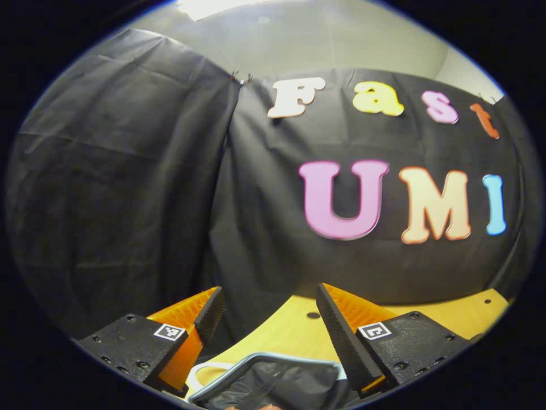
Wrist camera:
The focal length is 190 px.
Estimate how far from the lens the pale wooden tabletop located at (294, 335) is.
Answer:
I'd say 442 mm.
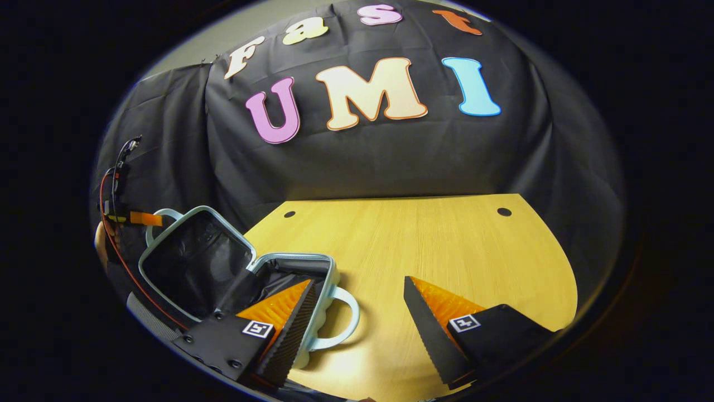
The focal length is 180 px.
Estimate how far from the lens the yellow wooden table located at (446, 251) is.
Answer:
I'd say 400 mm.
